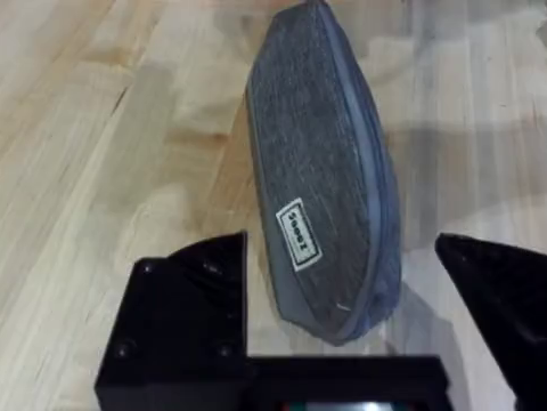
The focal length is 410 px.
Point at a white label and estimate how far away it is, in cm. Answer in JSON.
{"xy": [304, 251], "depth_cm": 22.2}
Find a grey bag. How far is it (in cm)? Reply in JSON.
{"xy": [325, 176], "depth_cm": 21.9}
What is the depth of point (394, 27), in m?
0.395
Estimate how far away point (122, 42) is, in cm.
35.4
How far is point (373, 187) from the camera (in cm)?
18.7
